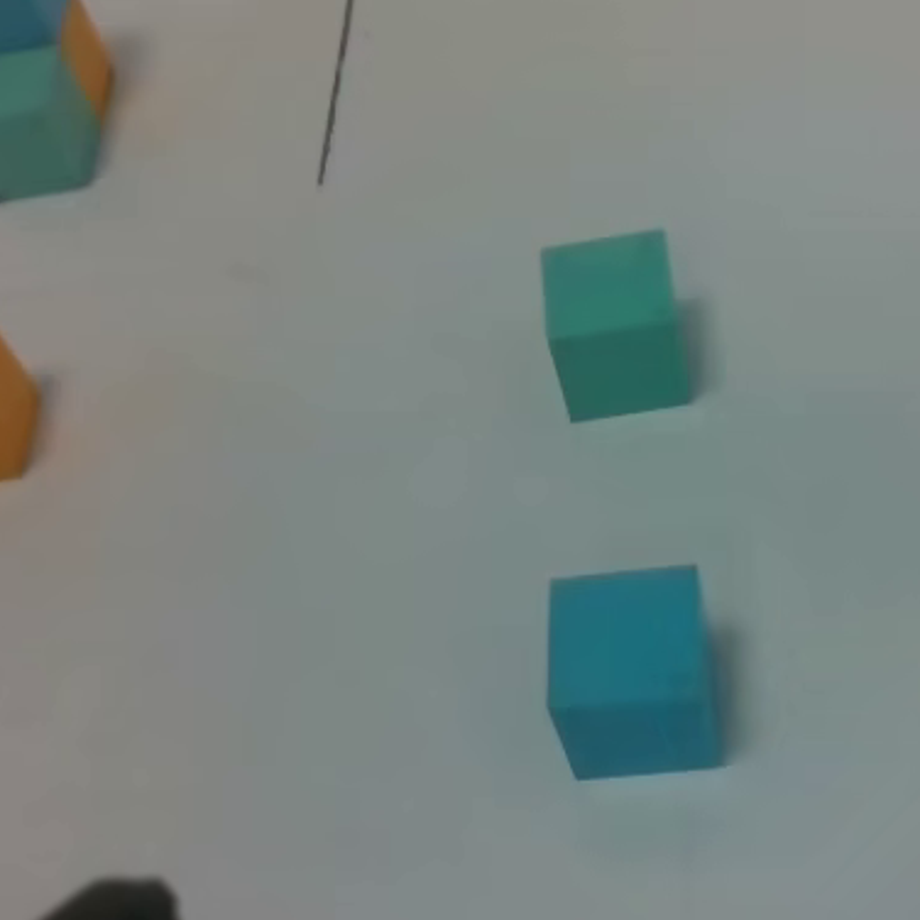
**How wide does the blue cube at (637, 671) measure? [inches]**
1.6 in

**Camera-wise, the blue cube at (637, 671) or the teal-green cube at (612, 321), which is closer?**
the blue cube

